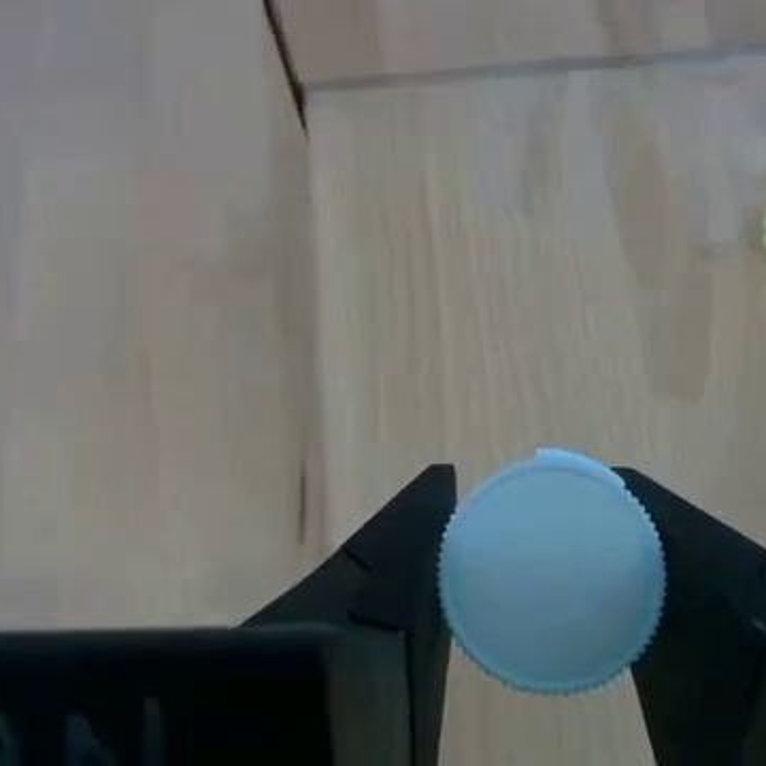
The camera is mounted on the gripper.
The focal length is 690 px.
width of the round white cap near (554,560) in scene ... 26 mm.
